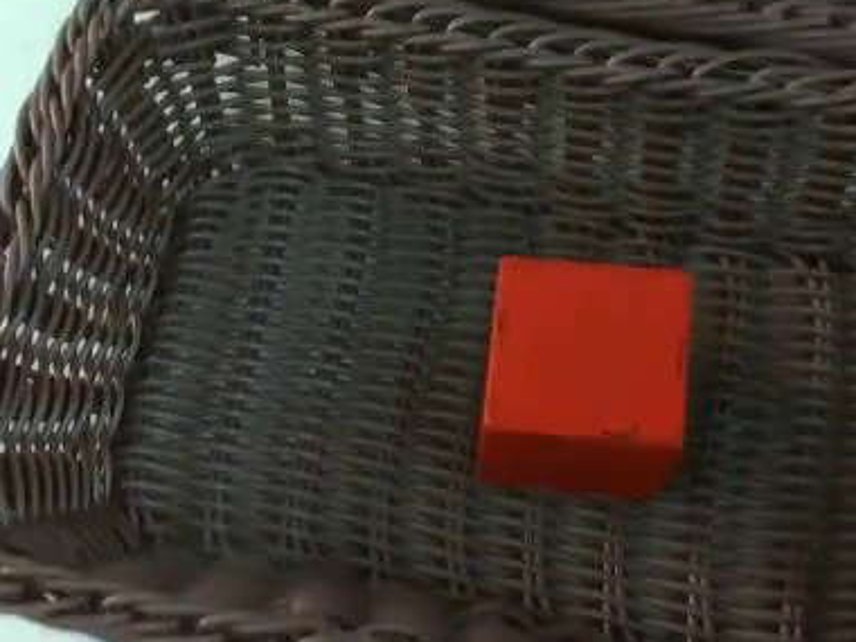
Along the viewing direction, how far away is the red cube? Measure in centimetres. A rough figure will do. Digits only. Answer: 34
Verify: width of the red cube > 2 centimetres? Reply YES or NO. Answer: YES
